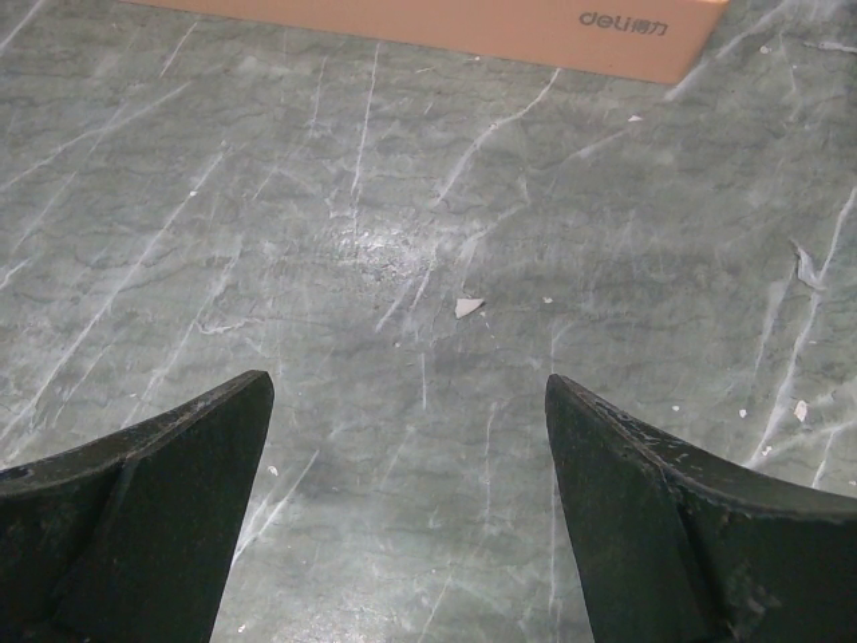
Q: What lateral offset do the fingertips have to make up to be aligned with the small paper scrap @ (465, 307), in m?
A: right 0.013 m
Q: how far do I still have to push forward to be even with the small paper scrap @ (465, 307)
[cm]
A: ~5.2 cm
